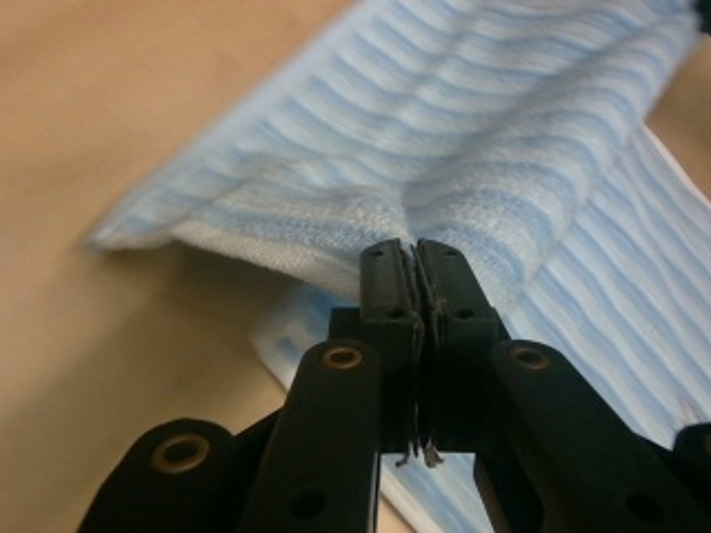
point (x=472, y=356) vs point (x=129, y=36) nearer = Point (x=472, y=356).
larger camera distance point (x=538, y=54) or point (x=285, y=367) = Point (x=538, y=54).
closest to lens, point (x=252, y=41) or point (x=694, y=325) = Point (x=252, y=41).
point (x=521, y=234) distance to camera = 160 mm.
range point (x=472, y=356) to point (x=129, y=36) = 194 mm.
